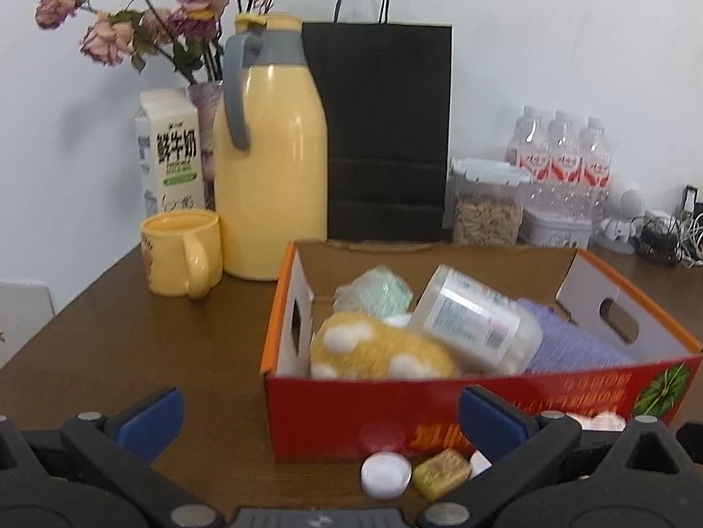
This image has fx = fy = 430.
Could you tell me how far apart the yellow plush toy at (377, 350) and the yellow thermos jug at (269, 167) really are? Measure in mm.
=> The 3D distance between the yellow plush toy at (377, 350) and the yellow thermos jug at (269, 167) comes to 270 millimeters.
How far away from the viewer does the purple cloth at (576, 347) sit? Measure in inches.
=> Looking through the camera, the purple cloth at (576, 347) is about 11 inches away.
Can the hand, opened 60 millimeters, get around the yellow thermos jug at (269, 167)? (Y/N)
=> N
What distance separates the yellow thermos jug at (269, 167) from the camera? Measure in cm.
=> In this image, the depth of the yellow thermos jug at (269, 167) is roughly 46 centimeters.
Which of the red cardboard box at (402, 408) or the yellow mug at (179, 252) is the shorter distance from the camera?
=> Looking at the red cardboard box at (402, 408) and the yellow mug at (179, 252), what sits nearer the lens is the red cardboard box.
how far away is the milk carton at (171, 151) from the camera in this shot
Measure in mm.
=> The milk carton at (171, 151) sits 539 millimeters from the camera.
